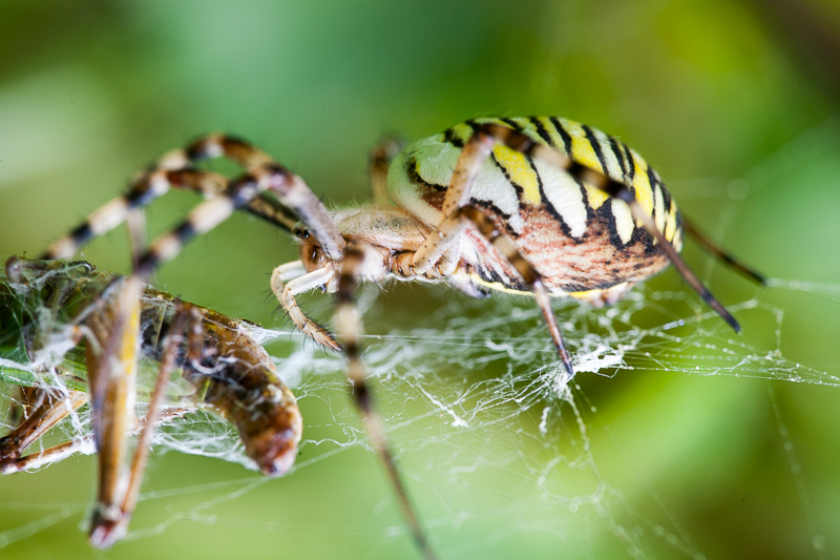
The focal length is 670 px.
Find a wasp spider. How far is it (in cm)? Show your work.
Position in the image: (438, 227)
Endpoints: (49, 248), (748, 269)
Span in pixels = √((748 − 49)² + (269 − 248)²) = 699 px
Real span ≈ 2.7 cm
Depth = focal length × real span / span in pixels = 670 × 2.7 / 699 = 2.6 cm
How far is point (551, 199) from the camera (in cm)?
2.5
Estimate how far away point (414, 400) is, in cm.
2.9
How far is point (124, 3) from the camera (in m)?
0.03
